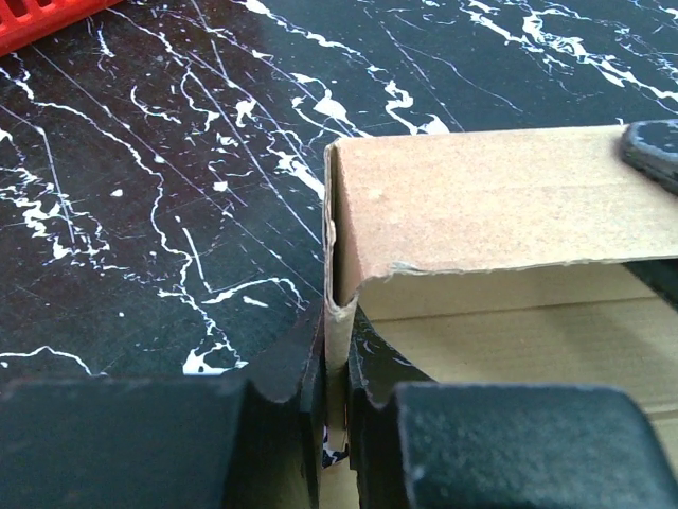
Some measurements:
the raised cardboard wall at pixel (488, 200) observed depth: 8.8cm
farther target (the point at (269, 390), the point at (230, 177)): The point at (230, 177)
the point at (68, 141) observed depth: 21.0cm
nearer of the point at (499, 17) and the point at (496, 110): The point at (496, 110)
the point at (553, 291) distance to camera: 17.1cm
